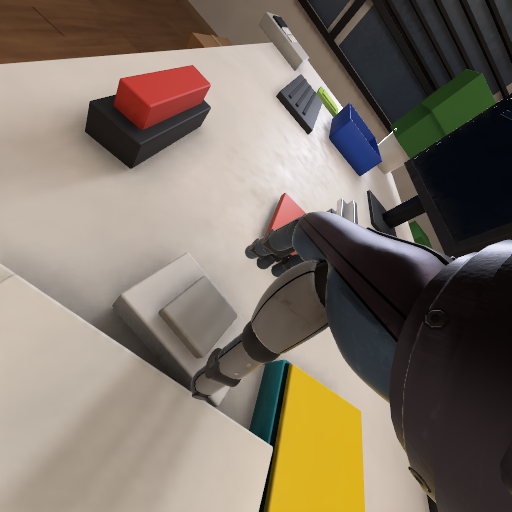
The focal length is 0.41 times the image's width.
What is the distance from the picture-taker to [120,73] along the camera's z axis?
27.8 cm

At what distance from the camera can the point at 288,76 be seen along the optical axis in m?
0.83

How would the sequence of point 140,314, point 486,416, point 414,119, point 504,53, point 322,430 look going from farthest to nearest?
point 504,53 > point 414,119 > point 322,430 > point 140,314 > point 486,416

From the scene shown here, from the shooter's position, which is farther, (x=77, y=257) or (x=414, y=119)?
(x=414, y=119)

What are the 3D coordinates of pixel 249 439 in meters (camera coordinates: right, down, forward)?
(-0.005, 0.128, 0.156)

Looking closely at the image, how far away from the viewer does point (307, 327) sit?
7.8 centimetres

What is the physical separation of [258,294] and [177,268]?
0.381ft

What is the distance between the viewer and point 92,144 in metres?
0.21

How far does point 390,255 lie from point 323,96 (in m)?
1.23

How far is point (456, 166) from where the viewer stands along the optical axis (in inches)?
26.50

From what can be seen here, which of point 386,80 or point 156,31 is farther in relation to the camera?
point 386,80

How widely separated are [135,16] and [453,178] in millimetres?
2393

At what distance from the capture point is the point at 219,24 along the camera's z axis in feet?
7.52

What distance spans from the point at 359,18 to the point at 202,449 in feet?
10.08

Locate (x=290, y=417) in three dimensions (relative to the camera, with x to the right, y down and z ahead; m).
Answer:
(0.028, 0.133, 0.185)

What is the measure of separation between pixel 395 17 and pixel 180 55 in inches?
104.33

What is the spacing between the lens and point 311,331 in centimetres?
7.9

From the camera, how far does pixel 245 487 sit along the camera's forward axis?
142 mm

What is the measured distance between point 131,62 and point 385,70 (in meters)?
2.81

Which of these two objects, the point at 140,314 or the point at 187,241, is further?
the point at 187,241

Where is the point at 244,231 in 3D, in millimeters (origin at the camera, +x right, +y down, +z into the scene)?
(-16, -33, 303)

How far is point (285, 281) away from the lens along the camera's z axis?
0.08 m

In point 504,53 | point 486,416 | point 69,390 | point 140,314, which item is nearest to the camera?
point 486,416
